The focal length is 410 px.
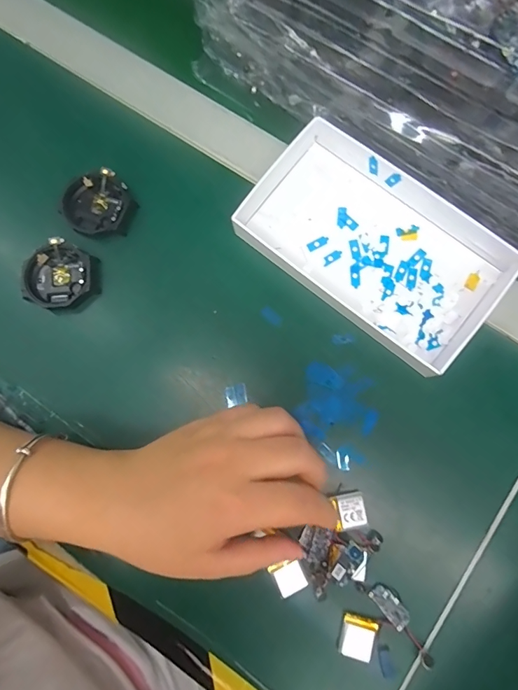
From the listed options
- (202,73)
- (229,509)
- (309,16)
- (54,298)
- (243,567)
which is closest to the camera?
(229,509)

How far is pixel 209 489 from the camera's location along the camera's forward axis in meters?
0.20

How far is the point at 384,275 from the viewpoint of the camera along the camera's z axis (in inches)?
11.54

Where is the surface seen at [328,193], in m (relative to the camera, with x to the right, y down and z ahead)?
(0.052, -0.113, 0.303)

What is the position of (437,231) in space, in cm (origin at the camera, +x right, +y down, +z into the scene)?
(13.0, -8.3, 29.5)

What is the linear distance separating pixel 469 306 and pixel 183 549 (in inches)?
9.55

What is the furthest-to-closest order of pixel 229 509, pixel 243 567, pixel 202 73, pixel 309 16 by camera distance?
pixel 202 73, pixel 309 16, pixel 243 567, pixel 229 509

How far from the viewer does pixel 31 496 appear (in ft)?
0.71

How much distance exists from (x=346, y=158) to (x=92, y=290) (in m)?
0.21

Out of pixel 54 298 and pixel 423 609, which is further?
pixel 54 298

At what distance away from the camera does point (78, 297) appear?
29.2cm

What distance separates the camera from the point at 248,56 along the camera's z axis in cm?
30.5

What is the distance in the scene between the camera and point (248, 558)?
227 millimetres

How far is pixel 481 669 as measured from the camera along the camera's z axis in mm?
288

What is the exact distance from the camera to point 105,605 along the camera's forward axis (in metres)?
0.26

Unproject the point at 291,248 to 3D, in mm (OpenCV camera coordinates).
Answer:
(24, -71, 298)

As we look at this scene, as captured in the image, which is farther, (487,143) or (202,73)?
(202,73)

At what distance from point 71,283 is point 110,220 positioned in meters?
0.06

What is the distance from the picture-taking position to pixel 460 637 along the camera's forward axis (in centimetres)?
30.2

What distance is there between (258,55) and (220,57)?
0.145ft

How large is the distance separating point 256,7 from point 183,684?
48.9cm

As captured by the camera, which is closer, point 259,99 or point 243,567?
point 243,567

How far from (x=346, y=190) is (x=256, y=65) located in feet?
0.39
